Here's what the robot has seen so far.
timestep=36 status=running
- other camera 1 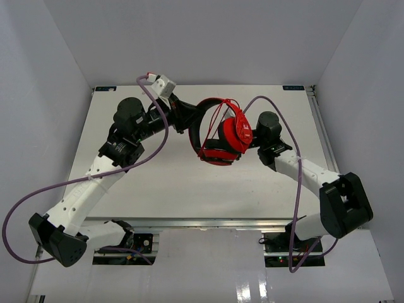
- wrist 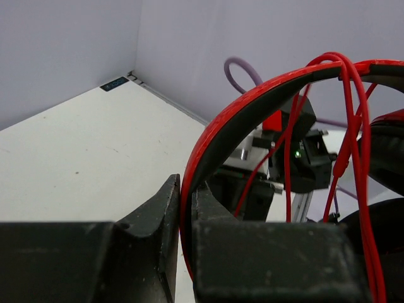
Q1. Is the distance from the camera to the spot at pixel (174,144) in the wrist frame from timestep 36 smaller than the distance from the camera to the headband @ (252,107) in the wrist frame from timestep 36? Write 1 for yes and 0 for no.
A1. 0

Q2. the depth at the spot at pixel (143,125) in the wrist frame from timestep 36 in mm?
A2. Around 742 millimeters.

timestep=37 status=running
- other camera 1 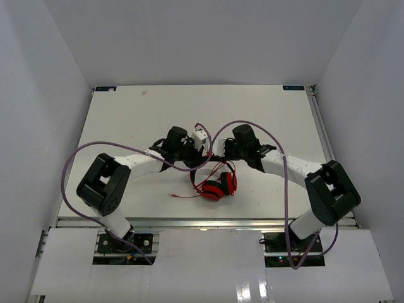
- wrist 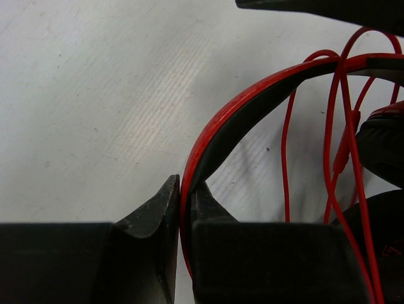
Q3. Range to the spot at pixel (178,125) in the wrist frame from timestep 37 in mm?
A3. Around 187 millimeters.

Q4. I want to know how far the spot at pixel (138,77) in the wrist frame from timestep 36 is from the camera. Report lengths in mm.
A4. Around 944 millimeters.

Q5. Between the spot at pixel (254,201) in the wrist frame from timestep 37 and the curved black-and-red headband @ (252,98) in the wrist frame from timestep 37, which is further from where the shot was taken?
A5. The spot at pixel (254,201) in the wrist frame from timestep 37.

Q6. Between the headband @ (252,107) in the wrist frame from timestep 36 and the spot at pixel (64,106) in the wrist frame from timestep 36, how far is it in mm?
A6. Around 722 millimeters.

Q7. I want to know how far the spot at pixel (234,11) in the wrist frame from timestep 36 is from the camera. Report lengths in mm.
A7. Around 655 millimeters.

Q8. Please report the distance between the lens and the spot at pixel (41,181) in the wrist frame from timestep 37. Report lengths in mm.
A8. Around 170 millimeters.

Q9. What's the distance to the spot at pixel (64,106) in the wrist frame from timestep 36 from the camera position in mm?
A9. Around 701 millimeters.

